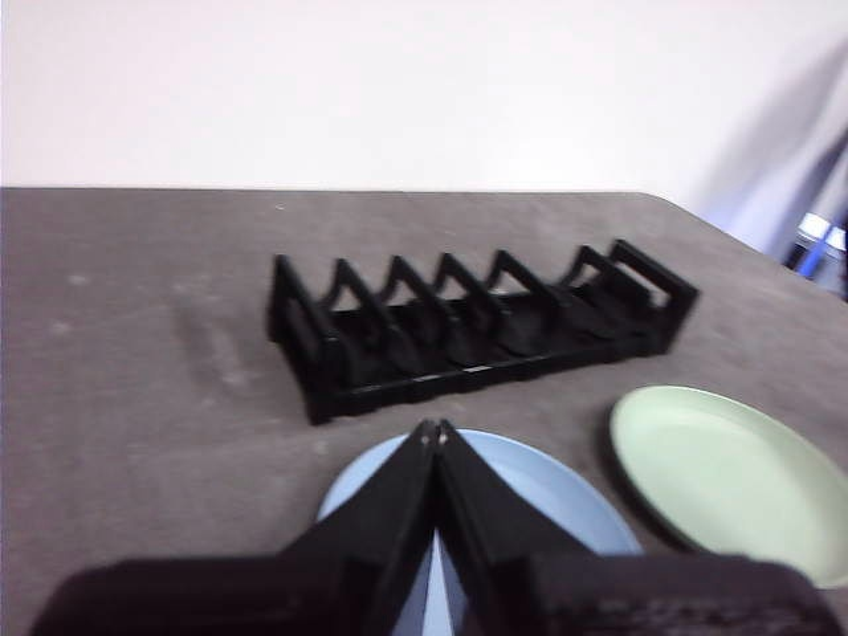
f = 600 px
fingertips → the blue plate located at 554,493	31 centimeters
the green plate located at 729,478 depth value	49 centimeters
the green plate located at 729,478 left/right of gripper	Right
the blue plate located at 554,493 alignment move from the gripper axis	8 centimeters right; 19 centimeters down
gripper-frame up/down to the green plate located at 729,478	22 centimeters down
